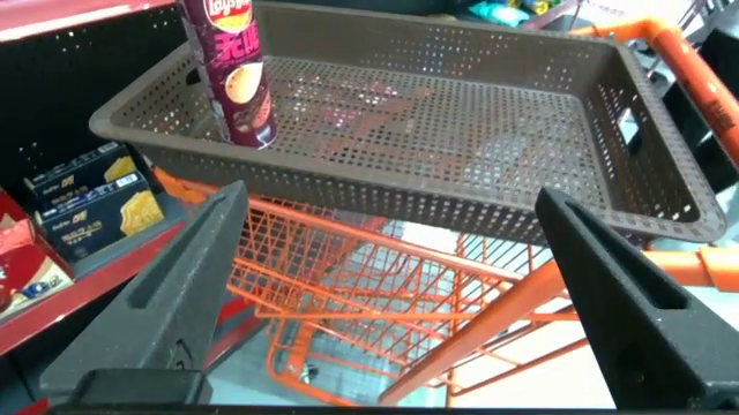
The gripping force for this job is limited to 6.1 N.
Query: camera to the spot at pixel (483, 165) distance pls
(in m) Format: JSON
Result: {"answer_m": 0.449}
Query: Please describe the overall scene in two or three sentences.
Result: The scene appears to be a store aisle, with an orange wire shopping cart beneath a perforated plastic basket that contains a purple can. Boxed goods in dark blue and red packaging stand on a red-edged shelf at the left. Two dark gripper fingers extend into view from the lower corners.
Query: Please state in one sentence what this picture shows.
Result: A perforated greyish-brown basket holding a purple Lay's can rests over an orange shopping cart, with dark gripper fingers in the foreground.
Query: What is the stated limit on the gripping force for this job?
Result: 6.1 N
